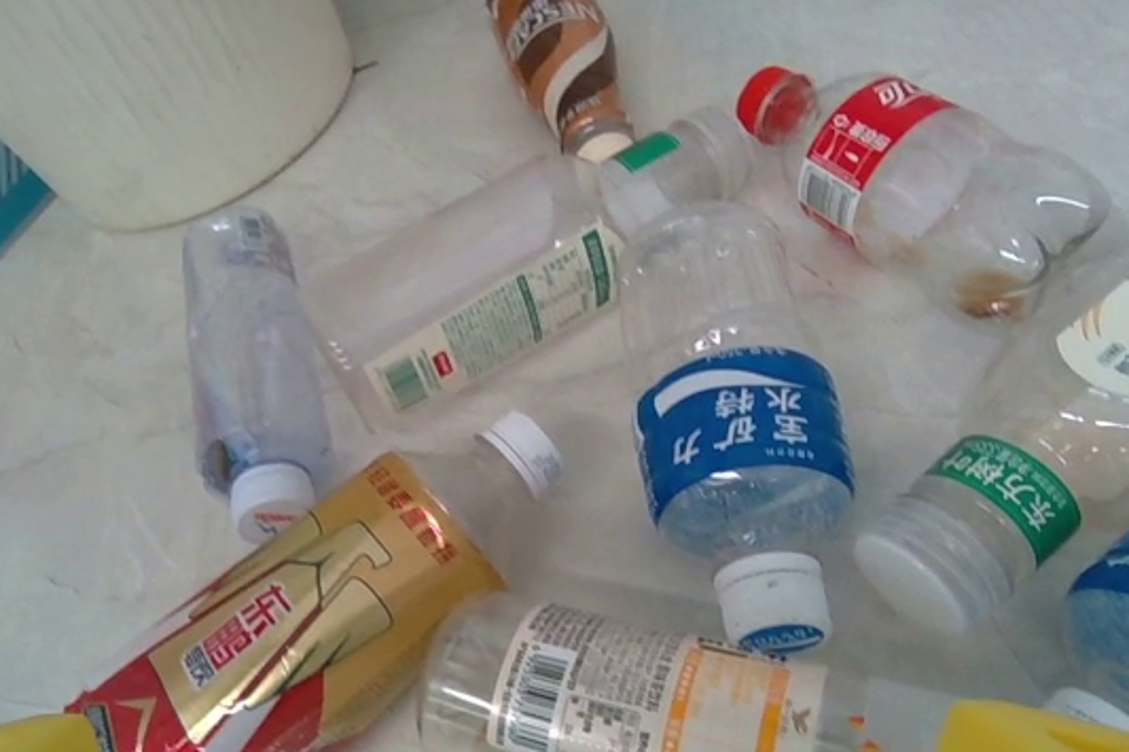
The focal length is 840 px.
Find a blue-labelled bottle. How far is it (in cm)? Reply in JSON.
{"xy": [744, 454], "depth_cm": 24.4}
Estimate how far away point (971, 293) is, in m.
0.291
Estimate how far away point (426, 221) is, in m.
0.349
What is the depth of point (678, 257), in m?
0.302
